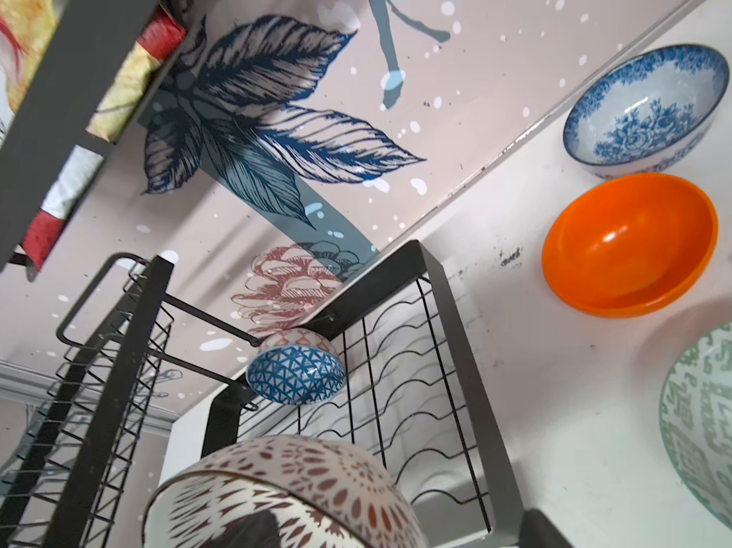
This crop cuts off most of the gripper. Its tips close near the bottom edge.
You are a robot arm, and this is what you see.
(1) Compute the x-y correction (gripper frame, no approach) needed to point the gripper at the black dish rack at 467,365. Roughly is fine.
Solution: right: 6cm; down: 8cm
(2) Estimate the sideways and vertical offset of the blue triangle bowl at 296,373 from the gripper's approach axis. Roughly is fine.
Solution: left: 13cm; down: 18cm
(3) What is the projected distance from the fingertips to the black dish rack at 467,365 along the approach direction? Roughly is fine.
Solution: 20cm
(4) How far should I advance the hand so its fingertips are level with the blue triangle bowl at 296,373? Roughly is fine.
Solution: 32cm
